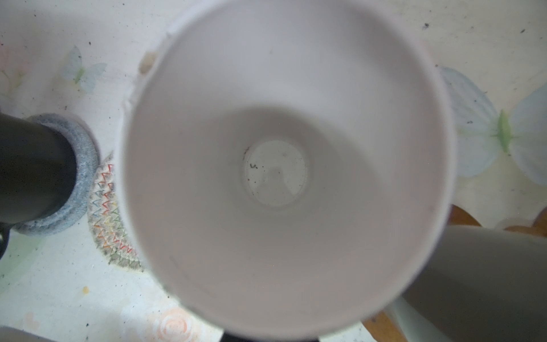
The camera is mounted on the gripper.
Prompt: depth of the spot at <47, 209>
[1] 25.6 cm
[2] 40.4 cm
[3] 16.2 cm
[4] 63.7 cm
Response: [3]

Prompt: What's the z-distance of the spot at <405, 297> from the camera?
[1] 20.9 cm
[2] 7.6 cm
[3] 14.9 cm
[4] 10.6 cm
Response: [4]

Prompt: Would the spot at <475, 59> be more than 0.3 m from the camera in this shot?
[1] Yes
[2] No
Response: [2]

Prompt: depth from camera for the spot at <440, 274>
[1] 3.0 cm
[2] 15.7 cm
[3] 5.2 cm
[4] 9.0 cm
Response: [4]

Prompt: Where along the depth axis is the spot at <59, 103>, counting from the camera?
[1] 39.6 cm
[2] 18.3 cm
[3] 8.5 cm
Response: [2]

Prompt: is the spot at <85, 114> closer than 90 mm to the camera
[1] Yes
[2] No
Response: [2]

